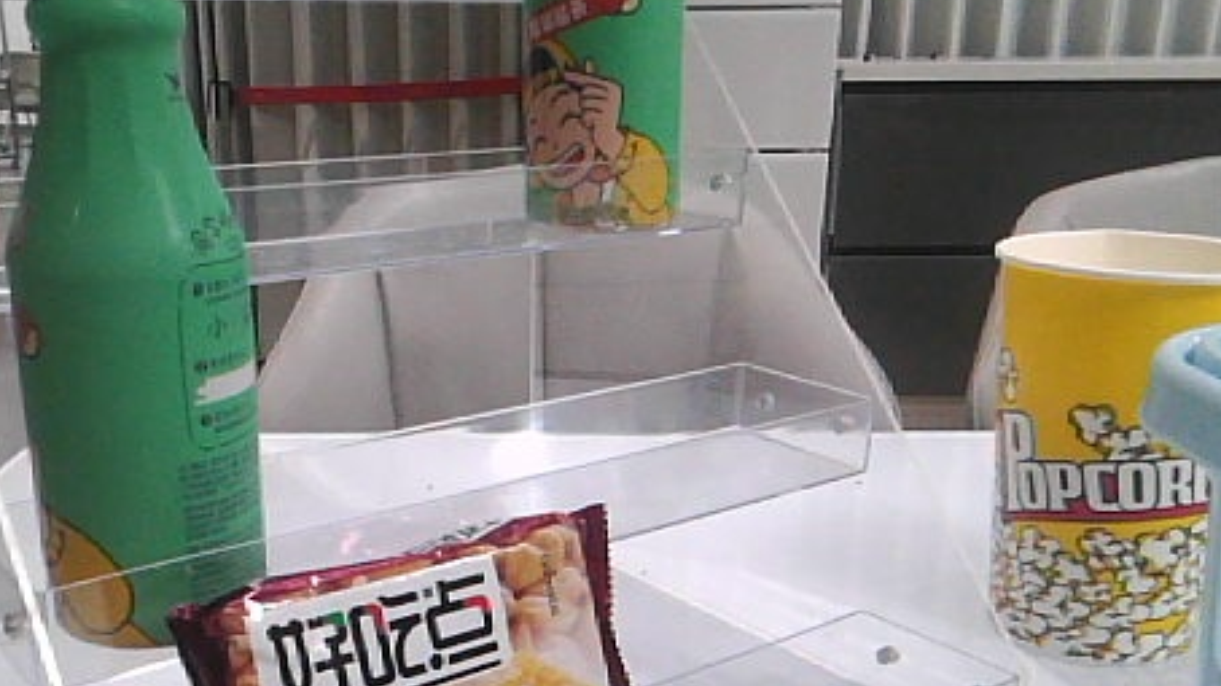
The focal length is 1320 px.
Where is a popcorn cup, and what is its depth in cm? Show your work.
Position in the image: (1101, 504)
Opposite edges: (1144, 661), (1152, 233)
Span in pixels = √((1152 - 1144)² + (661 - 233)²) = 428 px
True span ≈ 19.4 cm
Depth = focal length × true span / span in pixels = 1320 × 19.4 / 428 = 59.8 cm
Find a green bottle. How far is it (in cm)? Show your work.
Position in the image: (127, 256)
Opposite edges: (10, 288), (246, 262)
Span in pixels = √((246 - 10)² + (288 - 262)²) = 237 px
True span ≈ 6.3 cm
Depth = focal length × true span / span in pixels = 1320 × 6.3 / 237 = 35.1 cm
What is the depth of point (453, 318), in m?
1.111
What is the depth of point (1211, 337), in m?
0.368
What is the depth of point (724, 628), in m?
0.636
